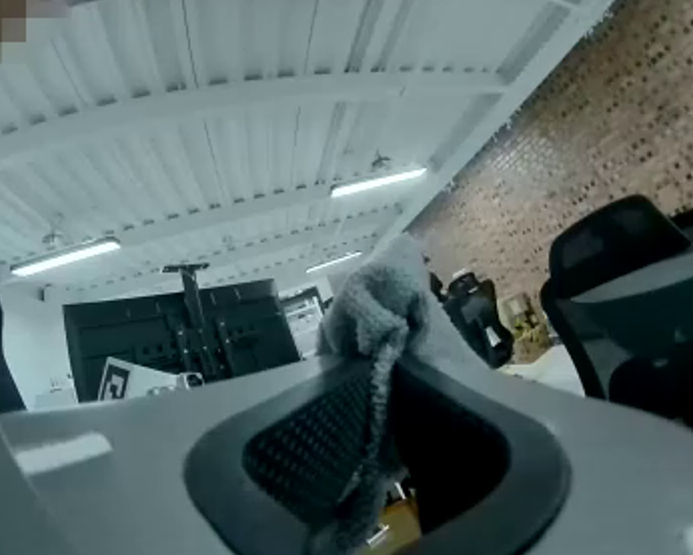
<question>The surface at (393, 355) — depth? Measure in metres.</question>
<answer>0.107 metres</answer>
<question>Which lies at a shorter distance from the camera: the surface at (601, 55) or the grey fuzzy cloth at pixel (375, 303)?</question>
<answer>the grey fuzzy cloth at pixel (375, 303)</answer>
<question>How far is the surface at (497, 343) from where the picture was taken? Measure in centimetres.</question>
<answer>239.2 centimetres</answer>
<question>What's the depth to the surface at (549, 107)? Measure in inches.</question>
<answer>82.1 inches</answer>
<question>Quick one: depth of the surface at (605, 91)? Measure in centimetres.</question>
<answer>156.3 centimetres</answer>
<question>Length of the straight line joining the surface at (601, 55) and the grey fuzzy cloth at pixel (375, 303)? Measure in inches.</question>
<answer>114.5 inches</answer>
